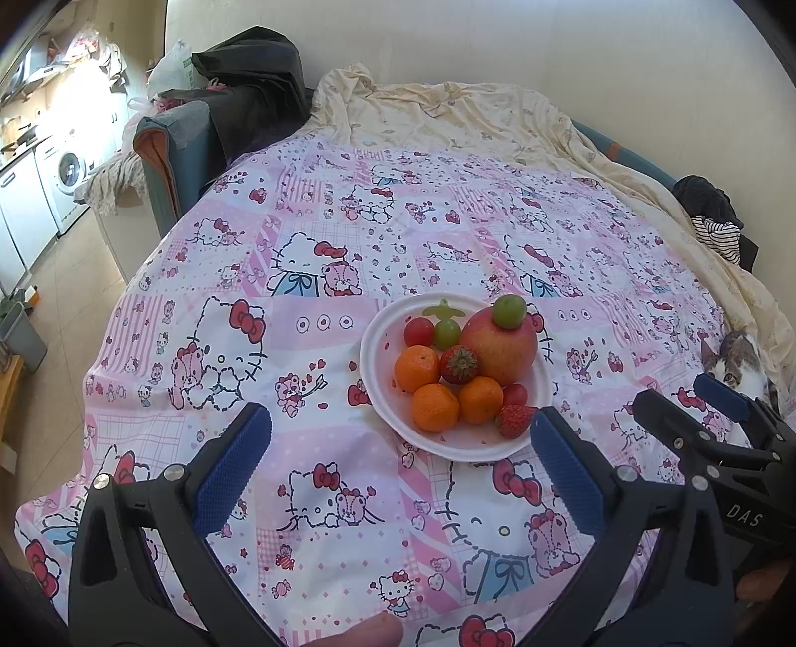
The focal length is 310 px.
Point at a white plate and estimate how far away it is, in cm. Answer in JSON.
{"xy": [378, 349], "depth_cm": 29.7}
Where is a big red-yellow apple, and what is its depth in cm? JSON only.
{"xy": [500, 344], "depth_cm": 26.2}
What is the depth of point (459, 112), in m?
1.107
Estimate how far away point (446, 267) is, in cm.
39.7
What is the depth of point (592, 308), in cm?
37.9
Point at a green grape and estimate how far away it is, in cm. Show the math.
Location: (509, 311)
Edge pixels: (509, 294), (509, 330)
Apparent size = 330 - 294 = 36 px
True size: about 3.2 cm
Distance = focal length * true size / apparent size = 310 * 3.2 / 36 = 27.6 cm
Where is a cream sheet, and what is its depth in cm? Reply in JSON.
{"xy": [448, 115], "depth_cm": 111.0}
